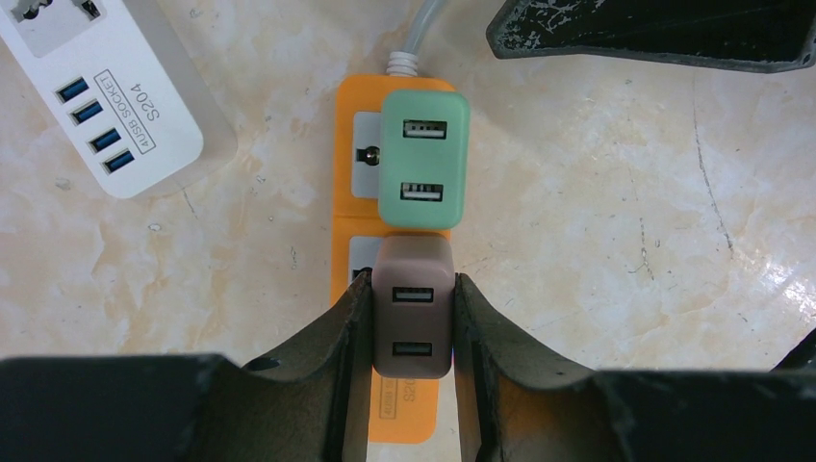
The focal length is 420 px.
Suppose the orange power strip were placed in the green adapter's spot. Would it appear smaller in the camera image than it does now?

no

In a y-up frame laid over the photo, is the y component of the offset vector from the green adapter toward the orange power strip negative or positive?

negative

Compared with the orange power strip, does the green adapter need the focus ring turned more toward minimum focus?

yes

